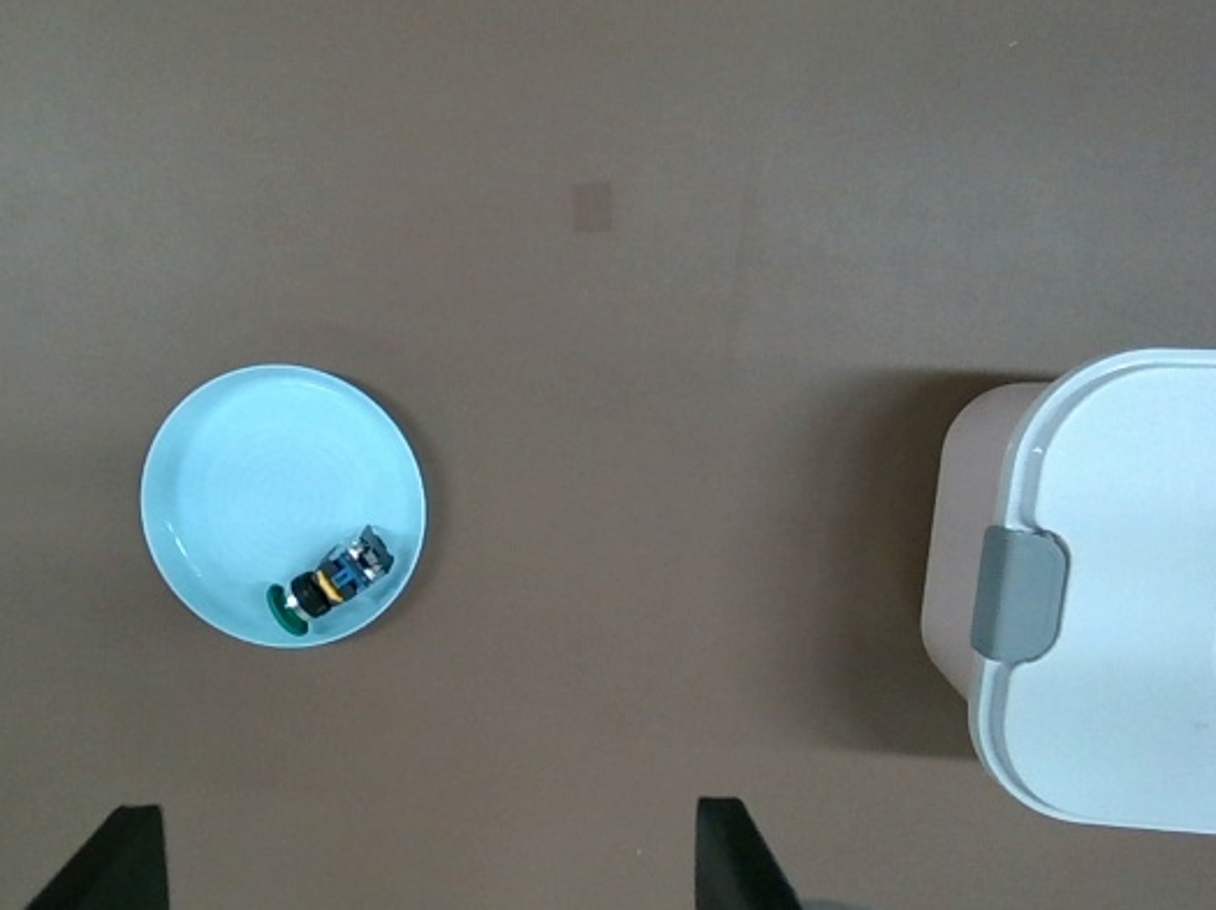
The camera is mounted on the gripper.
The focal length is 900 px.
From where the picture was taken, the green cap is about 0.57 meters away.
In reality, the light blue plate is 0.19 meters wide.
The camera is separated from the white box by 0.43 meters.
